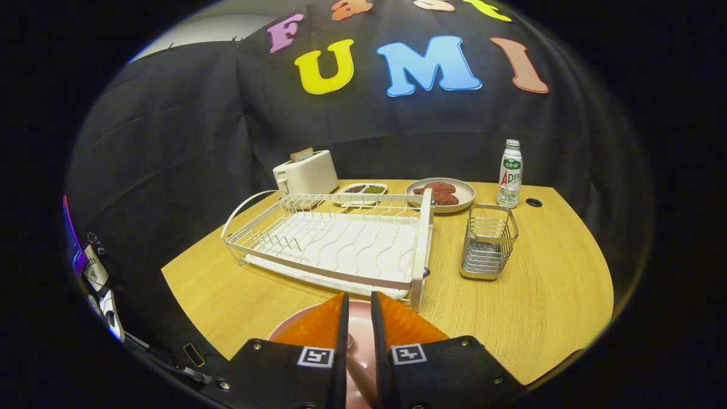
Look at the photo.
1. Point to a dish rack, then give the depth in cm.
(x=334, y=241), 39 cm
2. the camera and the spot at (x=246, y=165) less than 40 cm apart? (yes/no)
No.
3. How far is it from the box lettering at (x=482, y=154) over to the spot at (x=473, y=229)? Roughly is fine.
I'd need a view that shows the box lettering, and this one doesn't.
